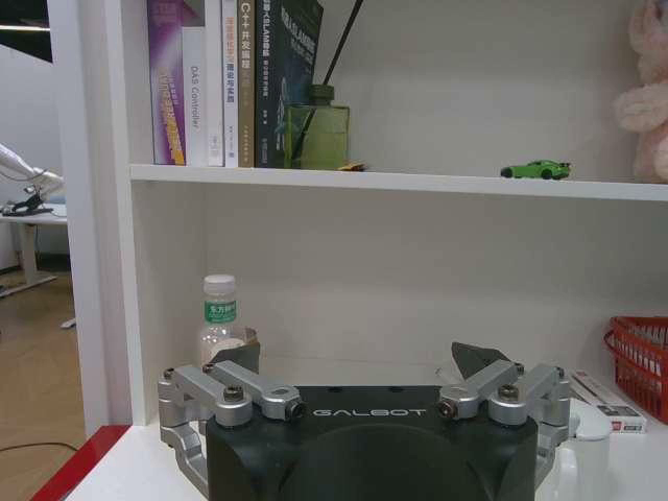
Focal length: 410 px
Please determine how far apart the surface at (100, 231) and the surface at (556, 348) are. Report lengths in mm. 868 mm
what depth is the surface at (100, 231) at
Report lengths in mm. 759 mm
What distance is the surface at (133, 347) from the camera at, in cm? 52.6 cm
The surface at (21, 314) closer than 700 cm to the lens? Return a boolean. true
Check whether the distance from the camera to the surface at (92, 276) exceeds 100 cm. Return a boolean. false
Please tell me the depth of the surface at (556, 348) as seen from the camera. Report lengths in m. 0.748 m
